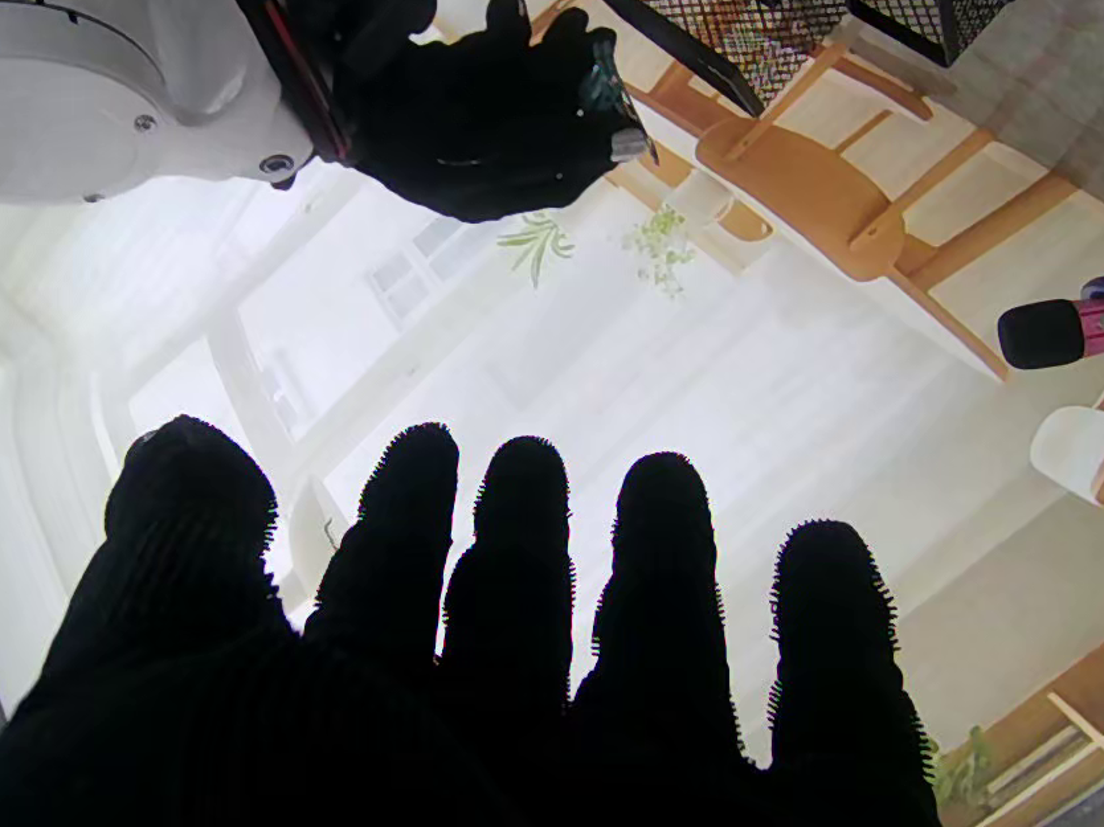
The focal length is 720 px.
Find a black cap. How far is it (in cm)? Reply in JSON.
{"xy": [1038, 324], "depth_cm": 18.2}
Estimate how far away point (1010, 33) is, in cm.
33.0
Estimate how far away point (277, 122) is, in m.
0.264
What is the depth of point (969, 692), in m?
0.394
